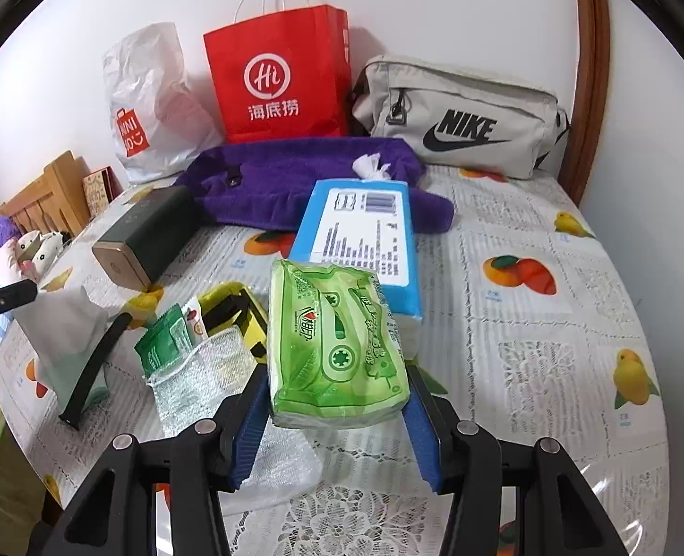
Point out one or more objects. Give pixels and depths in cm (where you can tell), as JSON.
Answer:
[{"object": "grey Nike bag", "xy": [463, 117], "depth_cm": 36.8}, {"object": "purple plush bag", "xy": [303, 179], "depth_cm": 39.8}, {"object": "green tissue pack", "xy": [336, 349], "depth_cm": 10.3}, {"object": "mesh pouch", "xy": [199, 377]}, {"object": "red paper bag", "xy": [279, 70], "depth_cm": 38.0}, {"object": "fruit-print tablecloth", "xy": [543, 354], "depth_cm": 18.5}]

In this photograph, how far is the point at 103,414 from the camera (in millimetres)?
163

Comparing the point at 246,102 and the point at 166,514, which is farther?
the point at 246,102

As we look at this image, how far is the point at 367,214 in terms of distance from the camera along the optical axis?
0.22 metres

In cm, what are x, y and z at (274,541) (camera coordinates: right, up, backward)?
(-3.8, -14.6, -10.9)

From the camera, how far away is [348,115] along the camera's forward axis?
0.46 metres

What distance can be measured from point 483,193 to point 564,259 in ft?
0.49

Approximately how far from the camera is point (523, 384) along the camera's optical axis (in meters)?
0.17

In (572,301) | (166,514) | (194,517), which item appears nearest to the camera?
(194,517)

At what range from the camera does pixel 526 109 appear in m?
0.34

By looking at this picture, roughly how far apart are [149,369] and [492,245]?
1.107ft

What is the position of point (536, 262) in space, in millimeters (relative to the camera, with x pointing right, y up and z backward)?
(207, 20, -261)

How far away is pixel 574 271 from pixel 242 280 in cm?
35.5

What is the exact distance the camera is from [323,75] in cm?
37.9

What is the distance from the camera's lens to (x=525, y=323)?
0.21 meters

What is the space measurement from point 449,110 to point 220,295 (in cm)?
40.3

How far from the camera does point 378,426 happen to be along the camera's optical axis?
16.2cm

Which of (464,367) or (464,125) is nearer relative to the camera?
(464,367)
